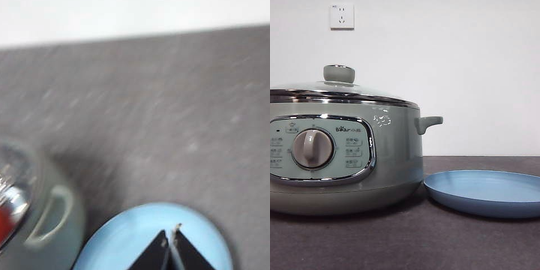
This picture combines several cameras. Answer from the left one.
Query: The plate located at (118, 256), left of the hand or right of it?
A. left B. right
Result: A
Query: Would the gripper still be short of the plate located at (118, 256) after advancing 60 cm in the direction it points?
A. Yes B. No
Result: B
